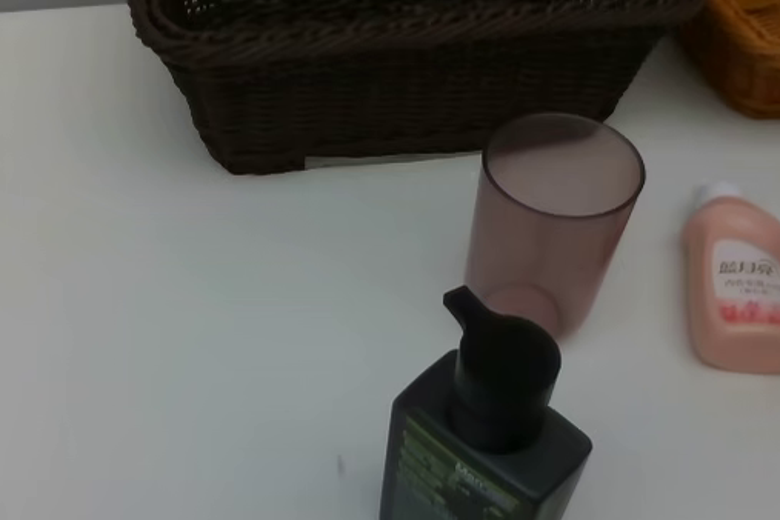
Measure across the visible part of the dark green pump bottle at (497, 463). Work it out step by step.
True span ≈ 6.9 cm
Edges: (392, 413), (570, 498)
Span in the image = √((570 − 392)² + (498 − 413)²) = 197 px
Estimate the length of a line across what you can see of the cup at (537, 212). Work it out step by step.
True span ≈ 6.8 cm
Edges: (479, 188), (615, 246)
Span in the image = √((615 − 479)² + (246 − 188)²) = 148 px
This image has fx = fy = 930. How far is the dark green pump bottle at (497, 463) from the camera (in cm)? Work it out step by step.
Distance from the camera = focal length × true span ÷ span in the image = 930 × 6.9 ÷ 197 = 32.6 cm
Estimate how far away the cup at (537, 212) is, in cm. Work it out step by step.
Distance from the camera = focal length × true span ÷ span in the image = 930 × 6.8 ÷ 148 = 42.7 cm
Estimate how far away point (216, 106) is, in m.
0.51
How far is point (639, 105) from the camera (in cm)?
62.5
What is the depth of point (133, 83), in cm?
62.6
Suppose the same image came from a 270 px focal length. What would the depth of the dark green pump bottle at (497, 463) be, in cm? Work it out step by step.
Distance from the camera = focal length × true span ÷ span in the image = 270 × 6.9 ÷ 197 = 9.5 cm
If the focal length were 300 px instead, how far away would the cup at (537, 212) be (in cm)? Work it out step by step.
Distance from the camera = focal length × true span ÷ span in the image = 300 × 6.8 ÷ 148 = 13.8 cm
